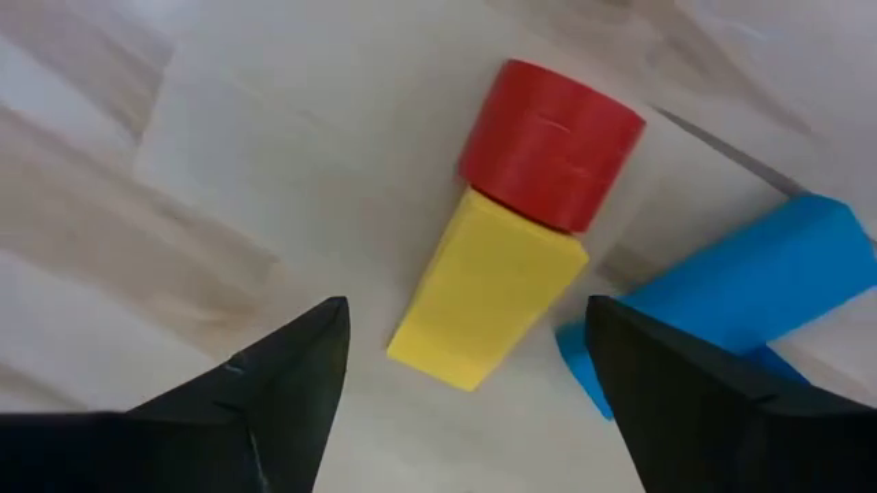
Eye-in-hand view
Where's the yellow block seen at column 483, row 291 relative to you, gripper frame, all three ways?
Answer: right: 0.1 cm, up: 0.7 cm and forward: 0.2 cm
